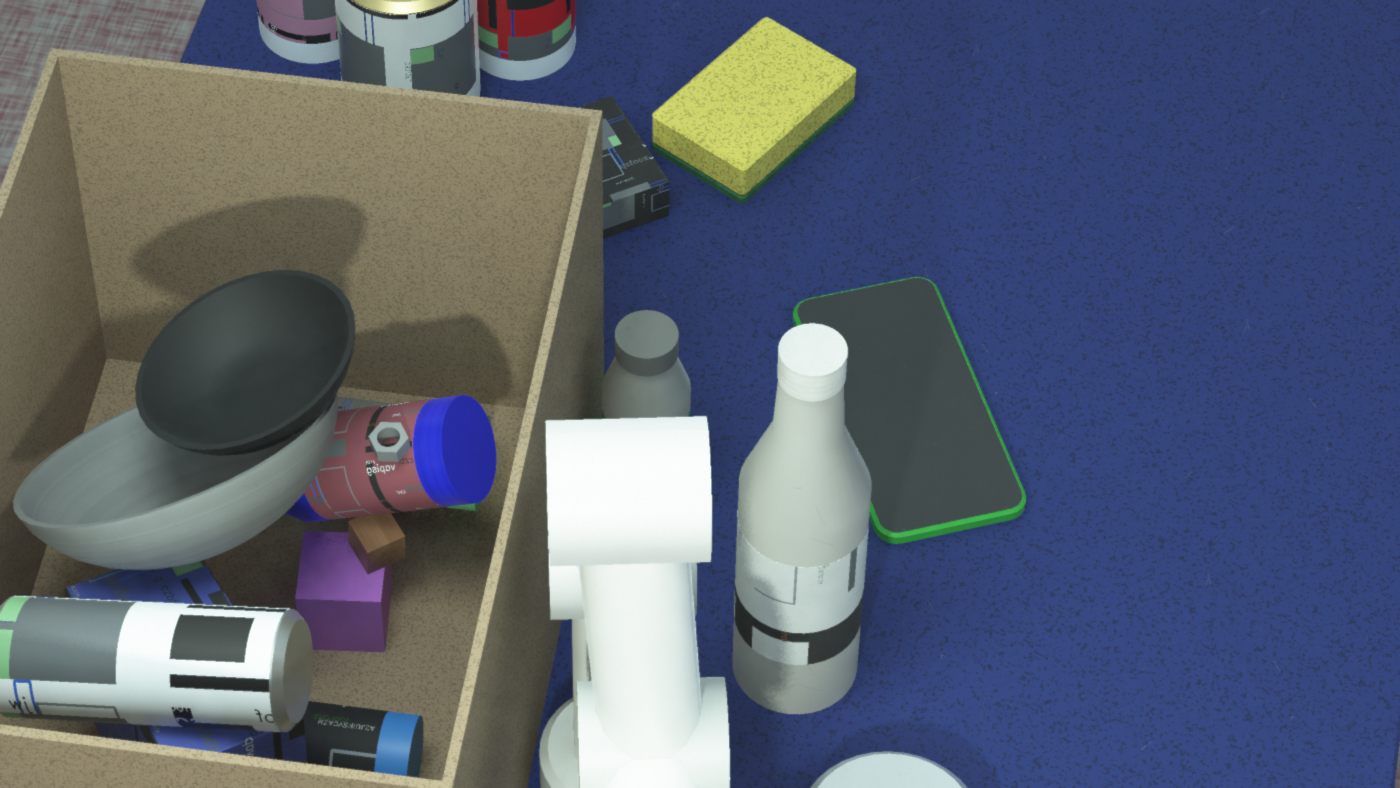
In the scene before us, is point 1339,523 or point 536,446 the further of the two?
point 1339,523

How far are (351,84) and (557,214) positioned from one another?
0.389ft

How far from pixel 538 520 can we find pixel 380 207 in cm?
20.7

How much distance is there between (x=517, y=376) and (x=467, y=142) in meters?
0.167

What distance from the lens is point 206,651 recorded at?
161.5 cm

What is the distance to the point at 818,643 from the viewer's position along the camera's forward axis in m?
1.761

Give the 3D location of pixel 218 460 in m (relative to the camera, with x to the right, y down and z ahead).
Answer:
(-0.224, 0.031, 1.770)

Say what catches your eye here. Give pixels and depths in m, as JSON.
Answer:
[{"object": "bowl", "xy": [157, 477], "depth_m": 1.769}, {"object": "cube", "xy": [376, 541], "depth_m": 1.785}]

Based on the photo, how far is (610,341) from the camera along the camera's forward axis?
195.0 cm

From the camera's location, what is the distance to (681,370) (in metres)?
1.804

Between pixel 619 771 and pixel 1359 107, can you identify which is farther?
pixel 1359 107

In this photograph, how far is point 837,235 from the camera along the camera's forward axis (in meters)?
1.999

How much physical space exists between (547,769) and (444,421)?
0.545 ft

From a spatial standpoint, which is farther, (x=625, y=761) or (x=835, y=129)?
(x=835, y=129)

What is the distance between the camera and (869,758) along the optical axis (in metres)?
1.744

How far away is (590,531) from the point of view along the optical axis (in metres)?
1.453

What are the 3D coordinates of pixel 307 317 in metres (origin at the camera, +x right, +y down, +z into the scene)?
(-0.179, -0.035, 1.730)

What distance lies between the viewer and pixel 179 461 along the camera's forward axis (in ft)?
5.817
